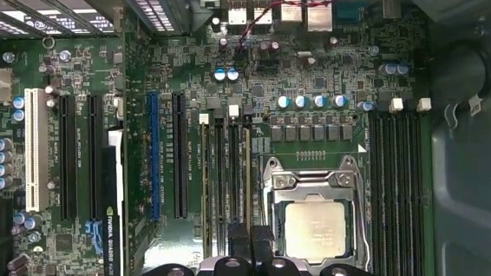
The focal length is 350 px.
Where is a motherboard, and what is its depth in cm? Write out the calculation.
Position in the image: (171, 141)
Opposite edges: (0, 165), (427, 145)
Size in pixels = sqrt((427 - 0)^2 + (165 - 145)^2) = 427 px
Actual size: about 31.2 cm
Distance from the camera = focal length * actual size / size in pixels = 350 * 31.2 / 427 = 25.6 cm
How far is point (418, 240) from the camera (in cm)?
25.0
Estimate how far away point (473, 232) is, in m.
0.218
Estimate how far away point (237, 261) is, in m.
0.118
